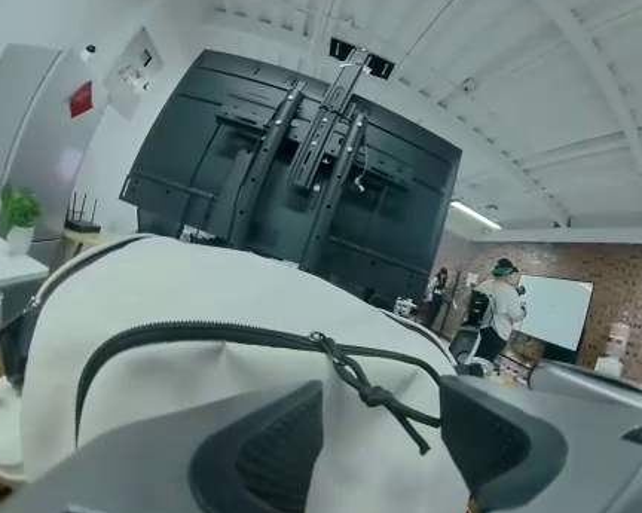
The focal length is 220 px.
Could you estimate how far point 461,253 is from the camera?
4.386 meters

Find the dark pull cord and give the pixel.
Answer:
(381, 399)

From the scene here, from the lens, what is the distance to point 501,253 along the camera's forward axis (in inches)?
148.99

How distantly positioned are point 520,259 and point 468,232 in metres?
1.312

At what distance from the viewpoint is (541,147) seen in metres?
1.645

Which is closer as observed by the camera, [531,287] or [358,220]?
[358,220]

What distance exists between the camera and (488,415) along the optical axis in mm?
55

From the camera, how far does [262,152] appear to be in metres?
0.617

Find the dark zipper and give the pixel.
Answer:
(204, 333)

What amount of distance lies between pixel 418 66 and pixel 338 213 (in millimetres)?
2041

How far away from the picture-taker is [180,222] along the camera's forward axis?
712 millimetres

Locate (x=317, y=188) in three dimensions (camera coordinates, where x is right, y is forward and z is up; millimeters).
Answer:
(-16, 715, 218)

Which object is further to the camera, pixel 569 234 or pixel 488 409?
pixel 569 234

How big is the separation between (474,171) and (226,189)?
3.529m

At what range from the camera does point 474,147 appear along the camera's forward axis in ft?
6.933

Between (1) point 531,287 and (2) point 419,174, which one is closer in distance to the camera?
(2) point 419,174

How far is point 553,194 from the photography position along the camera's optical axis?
2.200 m

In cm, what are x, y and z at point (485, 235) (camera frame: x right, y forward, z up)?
(368.3, 419.2, 52.1)

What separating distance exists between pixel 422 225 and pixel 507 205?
13.037ft
